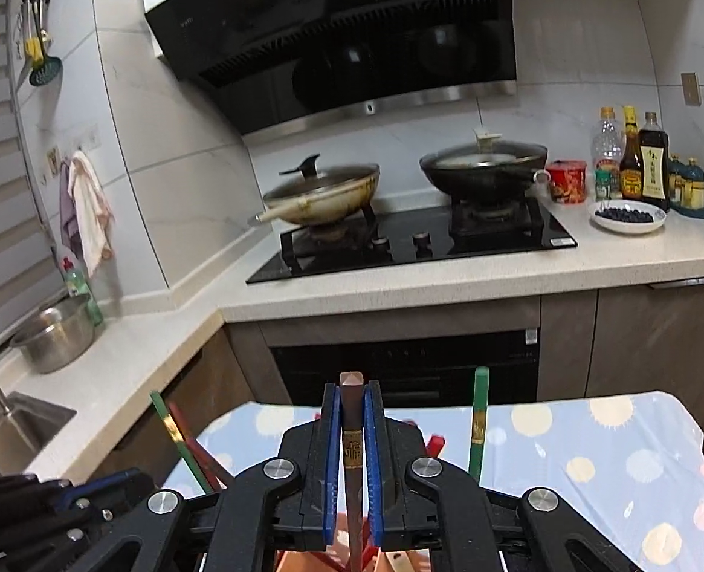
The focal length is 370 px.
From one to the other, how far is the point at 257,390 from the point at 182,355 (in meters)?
0.29

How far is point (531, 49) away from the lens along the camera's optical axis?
0.89 metres

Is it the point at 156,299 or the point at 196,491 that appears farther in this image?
the point at 156,299

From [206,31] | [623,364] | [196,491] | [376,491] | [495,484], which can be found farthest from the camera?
[206,31]

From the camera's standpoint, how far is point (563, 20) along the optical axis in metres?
0.81

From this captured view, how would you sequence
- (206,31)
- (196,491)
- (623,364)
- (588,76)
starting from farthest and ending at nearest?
(588,76) > (206,31) > (623,364) > (196,491)

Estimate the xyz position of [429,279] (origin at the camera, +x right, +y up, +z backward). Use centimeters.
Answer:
(14.5, 1.4, -69.2)

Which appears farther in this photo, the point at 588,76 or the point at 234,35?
the point at 588,76

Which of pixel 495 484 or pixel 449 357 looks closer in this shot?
pixel 495 484

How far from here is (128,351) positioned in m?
0.71

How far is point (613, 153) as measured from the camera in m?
0.87

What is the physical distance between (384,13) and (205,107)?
61.3cm

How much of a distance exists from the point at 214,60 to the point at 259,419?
0.88m

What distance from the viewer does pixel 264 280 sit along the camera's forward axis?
2.906 ft

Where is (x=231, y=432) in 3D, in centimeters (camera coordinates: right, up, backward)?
(-17.7, -21.2, -49.9)

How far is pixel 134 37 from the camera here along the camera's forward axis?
0.70 metres

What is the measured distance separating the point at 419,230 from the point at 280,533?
3.034 feet

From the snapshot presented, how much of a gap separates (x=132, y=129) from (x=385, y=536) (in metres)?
0.96

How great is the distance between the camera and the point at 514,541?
6.1 centimetres

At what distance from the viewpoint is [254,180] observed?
1.28 m

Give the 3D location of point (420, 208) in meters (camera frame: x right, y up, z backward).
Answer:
(0.222, 0.252, -1.185)

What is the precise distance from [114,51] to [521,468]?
1138mm

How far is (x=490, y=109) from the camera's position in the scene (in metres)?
1.01
